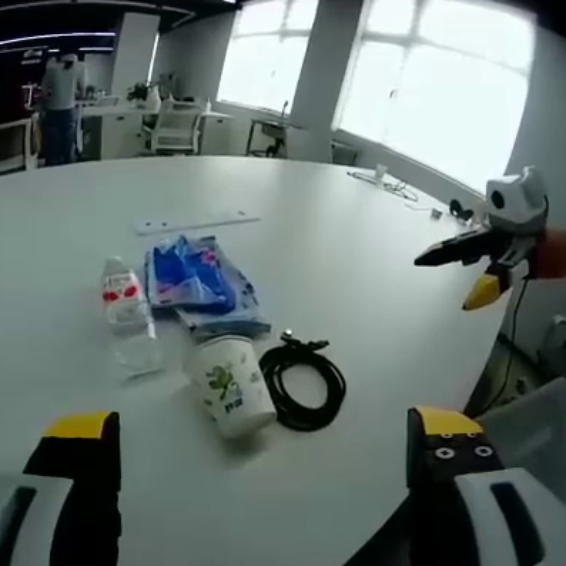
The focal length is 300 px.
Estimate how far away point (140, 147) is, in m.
2.860
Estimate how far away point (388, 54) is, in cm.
206.0
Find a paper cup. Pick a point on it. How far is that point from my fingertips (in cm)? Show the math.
Where the fingertips would meet: at (257, 397), depth: about 12.4 cm
Paper cup: at (224, 371), depth: about 25.7 cm
Forward = object depth - fingertip depth = 25.7 - 12.4 = 13.3 cm
Right of the fingertips: about -3.2 cm
Down from the fingertips: about 2.9 cm
Total distance = sqrt(forward^2 + right^2 + down^2) = sqrt(13.3^2 + (-3.2)^2 + 2.9^2) = 14.0 cm
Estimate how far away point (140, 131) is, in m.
2.764
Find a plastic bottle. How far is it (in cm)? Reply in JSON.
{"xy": [130, 321], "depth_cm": 29.0}
